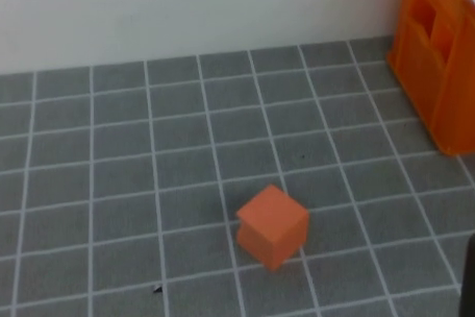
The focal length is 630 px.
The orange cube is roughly 5 centimetres across.
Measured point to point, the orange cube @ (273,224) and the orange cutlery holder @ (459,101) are 18 centimetres apart.
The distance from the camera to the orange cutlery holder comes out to 49 centimetres.
